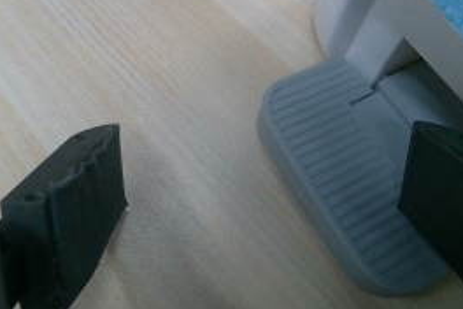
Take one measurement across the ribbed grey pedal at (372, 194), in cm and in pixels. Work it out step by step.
Real size ≈ 6.8 cm
Edges: (302, 72), (425, 287)
Apparent size = √((425 - 302)² + (287 - 72)²) = 248 px
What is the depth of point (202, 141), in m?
0.120
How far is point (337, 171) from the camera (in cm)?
11.0
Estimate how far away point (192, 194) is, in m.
0.111
